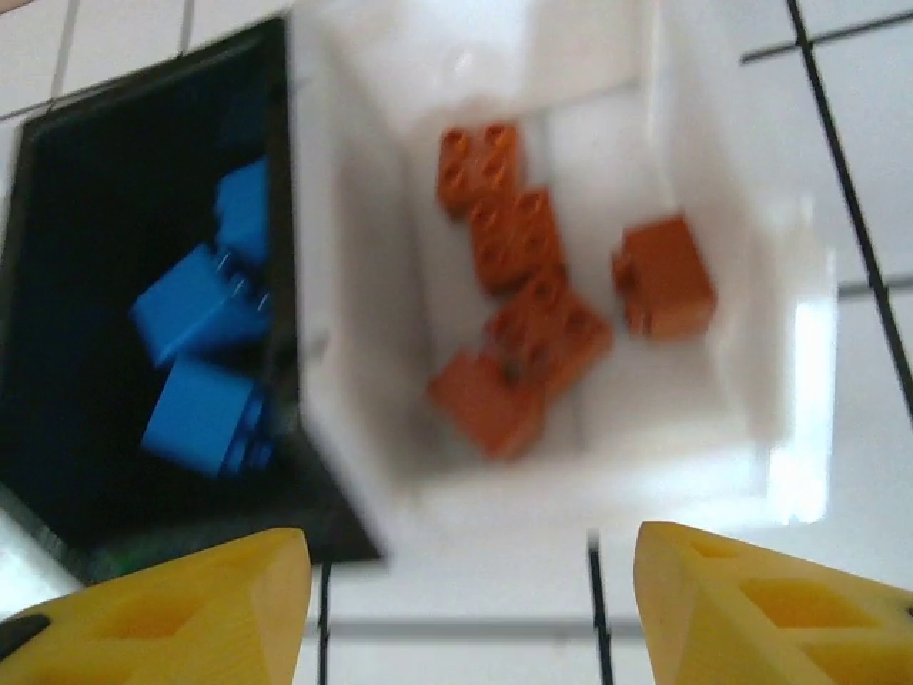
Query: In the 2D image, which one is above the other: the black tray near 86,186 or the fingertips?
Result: The black tray near 86,186
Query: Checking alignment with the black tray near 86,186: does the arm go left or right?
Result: Left
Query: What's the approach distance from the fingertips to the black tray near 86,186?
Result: 15.8 centimetres
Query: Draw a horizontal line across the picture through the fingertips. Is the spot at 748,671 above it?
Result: No
